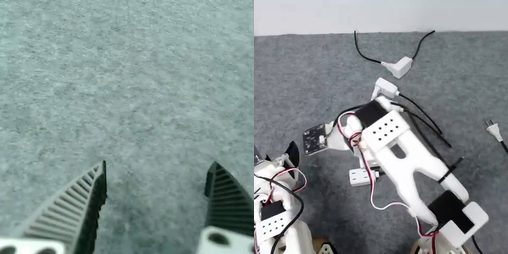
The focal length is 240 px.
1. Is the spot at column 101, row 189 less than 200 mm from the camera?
yes
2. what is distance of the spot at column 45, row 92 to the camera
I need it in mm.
205
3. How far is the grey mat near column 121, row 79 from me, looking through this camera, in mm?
225
